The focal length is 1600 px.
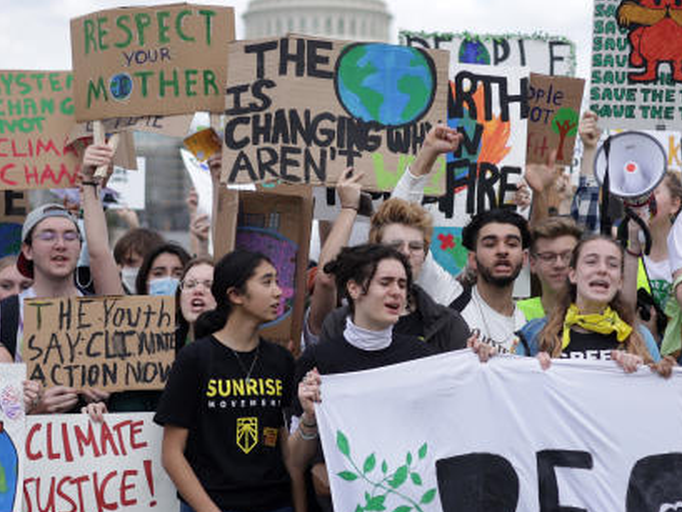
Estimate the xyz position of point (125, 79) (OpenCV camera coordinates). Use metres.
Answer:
(-1.11, -0.91, 8.34)

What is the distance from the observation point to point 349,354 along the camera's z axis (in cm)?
619

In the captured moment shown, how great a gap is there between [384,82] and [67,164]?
1.79 m

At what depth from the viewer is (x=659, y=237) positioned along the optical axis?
7416mm

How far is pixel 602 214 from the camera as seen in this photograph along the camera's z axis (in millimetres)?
7655

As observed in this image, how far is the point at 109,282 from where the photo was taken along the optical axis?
7419 mm

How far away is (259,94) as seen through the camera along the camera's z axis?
8.02m

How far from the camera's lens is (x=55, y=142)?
866 centimetres

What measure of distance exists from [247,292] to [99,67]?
2.59 metres

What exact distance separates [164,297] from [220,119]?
163 cm

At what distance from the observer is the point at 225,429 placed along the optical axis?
6254 millimetres

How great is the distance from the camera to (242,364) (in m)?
6.31

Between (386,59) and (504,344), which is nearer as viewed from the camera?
(504,344)

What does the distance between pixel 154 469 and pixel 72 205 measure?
2.14m

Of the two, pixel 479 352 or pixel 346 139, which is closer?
pixel 479 352

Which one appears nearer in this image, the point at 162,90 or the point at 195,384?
the point at 195,384

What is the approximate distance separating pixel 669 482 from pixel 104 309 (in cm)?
248

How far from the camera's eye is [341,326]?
6.32 meters

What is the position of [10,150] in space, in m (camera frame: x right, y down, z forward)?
(-1.74, -0.55, 8.57)

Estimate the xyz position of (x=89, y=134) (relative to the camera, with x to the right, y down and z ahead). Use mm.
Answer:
(-1351, -652, 8695)

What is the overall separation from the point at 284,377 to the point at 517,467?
3.33ft
